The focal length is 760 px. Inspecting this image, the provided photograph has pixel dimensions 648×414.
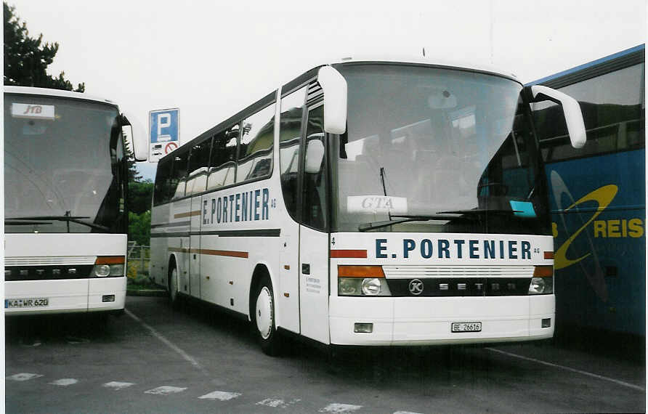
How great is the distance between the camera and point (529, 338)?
7309 millimetres

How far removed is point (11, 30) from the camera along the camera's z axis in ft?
24.1

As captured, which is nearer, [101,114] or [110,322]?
[101,114]

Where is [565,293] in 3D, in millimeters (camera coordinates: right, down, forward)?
(3023, 1077, 9523)

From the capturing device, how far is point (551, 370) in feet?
27.1

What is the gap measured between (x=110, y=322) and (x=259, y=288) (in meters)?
3.92

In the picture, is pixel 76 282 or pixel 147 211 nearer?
pixel 76 282

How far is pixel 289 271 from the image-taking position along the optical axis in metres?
8.27

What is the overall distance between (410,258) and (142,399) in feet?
8.88

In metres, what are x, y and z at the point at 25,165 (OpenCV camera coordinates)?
(-3.72, -0.52, 9.49)

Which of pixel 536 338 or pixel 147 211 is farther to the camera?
pixel 147 211

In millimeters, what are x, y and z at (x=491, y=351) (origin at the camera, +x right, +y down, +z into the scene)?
(2095, 1814, 9523)

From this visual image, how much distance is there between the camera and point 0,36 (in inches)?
242

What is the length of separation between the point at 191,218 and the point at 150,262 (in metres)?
4.52

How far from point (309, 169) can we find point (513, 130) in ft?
6.78

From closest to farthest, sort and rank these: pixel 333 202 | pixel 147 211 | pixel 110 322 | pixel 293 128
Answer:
pixel 333 202 → pixel 293 128 → pixel 110 322 → pixel 147 211

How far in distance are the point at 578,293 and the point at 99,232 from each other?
6069 millimetres

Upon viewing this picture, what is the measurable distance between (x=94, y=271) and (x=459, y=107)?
5.17 meters

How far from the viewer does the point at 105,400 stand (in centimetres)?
669

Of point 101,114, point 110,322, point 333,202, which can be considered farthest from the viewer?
point 110,322

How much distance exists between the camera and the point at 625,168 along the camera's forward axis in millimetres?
8438

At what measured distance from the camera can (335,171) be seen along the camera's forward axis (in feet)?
23.4

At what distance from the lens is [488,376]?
25.8ft
